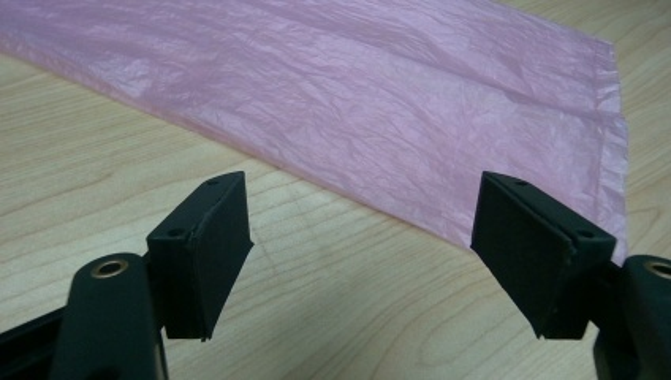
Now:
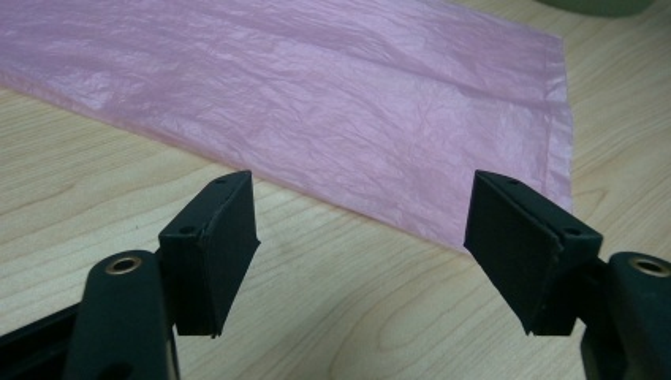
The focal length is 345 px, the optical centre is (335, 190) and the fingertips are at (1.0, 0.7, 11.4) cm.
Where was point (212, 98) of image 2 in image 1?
[251, 91]
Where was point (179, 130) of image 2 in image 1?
[218, 123]
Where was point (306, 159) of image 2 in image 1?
[347, 159]
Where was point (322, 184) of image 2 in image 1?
[363, 187]
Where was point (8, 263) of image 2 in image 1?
[48, 250]
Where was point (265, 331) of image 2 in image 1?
[303, 338]
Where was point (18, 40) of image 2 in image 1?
[59, 22]
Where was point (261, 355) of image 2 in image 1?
[300, 363]
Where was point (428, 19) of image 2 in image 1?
[472, 19]
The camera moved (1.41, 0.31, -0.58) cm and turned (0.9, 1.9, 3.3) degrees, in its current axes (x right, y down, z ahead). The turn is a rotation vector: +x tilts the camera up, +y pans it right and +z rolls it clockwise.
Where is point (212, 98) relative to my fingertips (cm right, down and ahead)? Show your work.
In image 1: (251, 91)
Lens distortion: small
Without the rotation = (251, 91) rotated by (-0.9, -1.9, -3.3) degrees = (234, 101)
Disparity in x = 234 - 212 = 22 px
Pixels from centre = 234 - 335 = -101 px
Depth = (focal length · move right - pixels from centre · move ahead) / disparity = (345 · 1.41 - (-101) · (-0.58)) / 22 = (486.45 - 58.58) / 22 = 427.87 / 22 = 19.4 cm
Right of the camera = (x - centre x) · depth / focal length = (212 - 335) · 19.4 / 345 = -6.9 cm
Down from the camera = (y - centre y) · depth / focal length = (98 - 190) · 19.4 / 345 = -5.2 cm
From the fingertips = (right, down, depth) - fingertips = (-6.9, -5.2, 19.4) - (1.0, 0.7, 11.4) = (-7.9, -5.9, 8.0) cm
Is that point where the fingertips would close? no
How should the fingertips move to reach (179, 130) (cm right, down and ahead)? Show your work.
In image 1: (218, 123)
Lens distortion: small
Without the rotation = (218, 123) rotated by (-0.9, -1.9, -3.3) degrees = (202, 135)
Disparity in x = 202 - 179 = 23 px
Pixels from centre = 202 - 335 = -133 px
Depth = (focal length · move right - pixels from centre · move ahead) / disparity = (345 · 1.41 - (-133) · (-0.58)) / 23 = (486.45 - 77.14) / 23 = 409.31 / 23 = 17.8 cm
Right of the camera = (x - centre x) · depth / focal length = (179 - 335) · 17.8 / 345 = -8.0 cm
Down from the camera = (y - centre y) · depth / focal length = (130 - 190) · 17.8 / 345 = -3.1 cm
From the fingertips = (right, down, depth) - fingertips = (-8.0, -3.1, 17.8) - (1.0, 0.7, 11.4) = (-9.0, -3.8, 6.4) cm
Is that point where the fingertips would close? no
